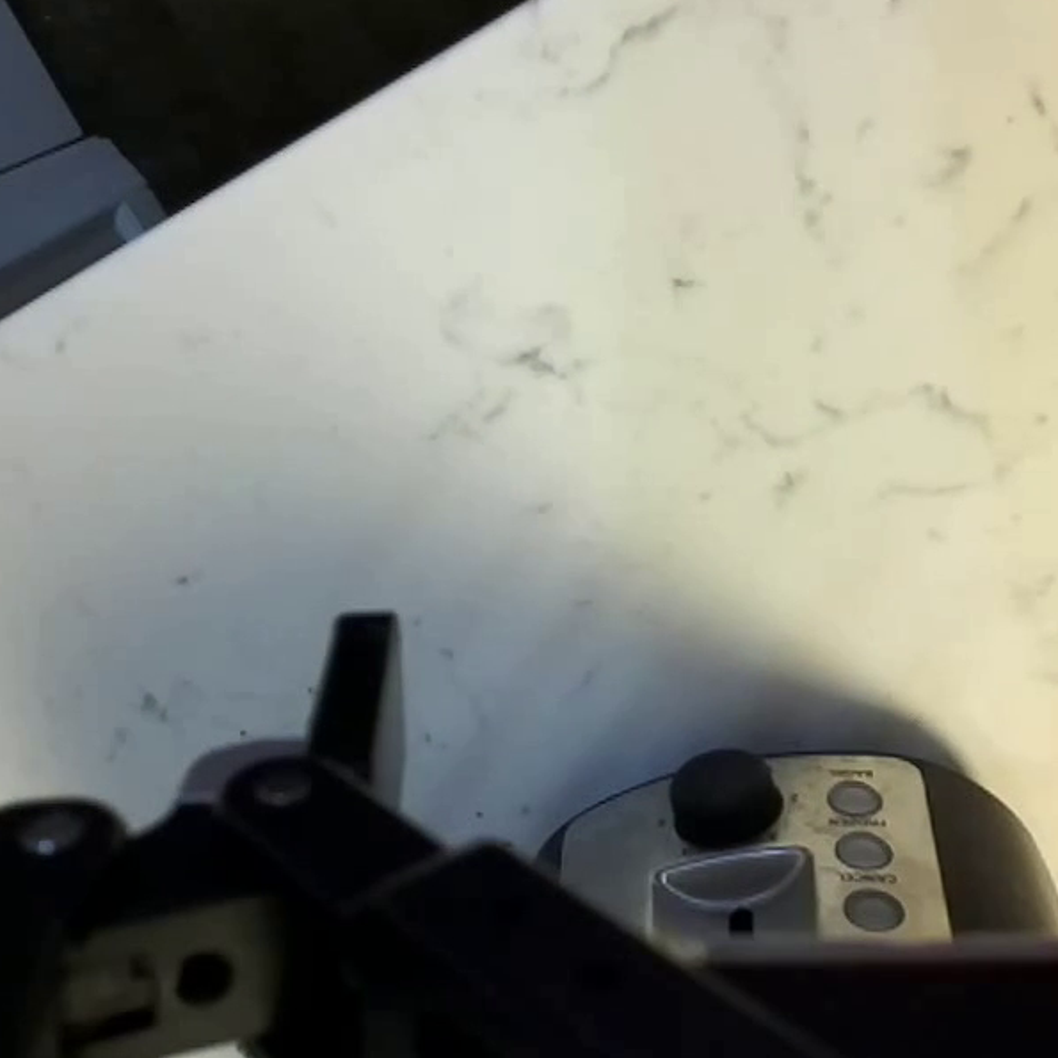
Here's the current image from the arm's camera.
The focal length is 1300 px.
- estimated depth of the black dial (millimeters): 332
- the black dial width (real) (millimeters): 27
